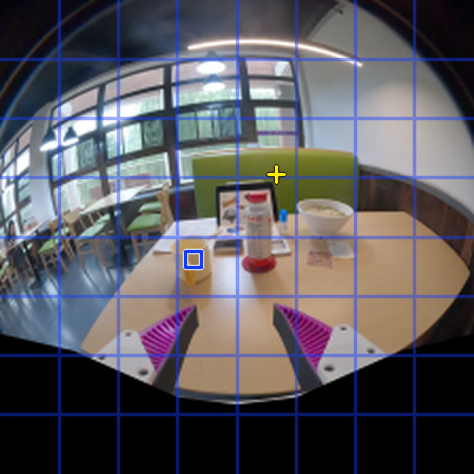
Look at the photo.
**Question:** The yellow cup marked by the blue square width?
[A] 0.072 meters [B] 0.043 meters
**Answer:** [A]

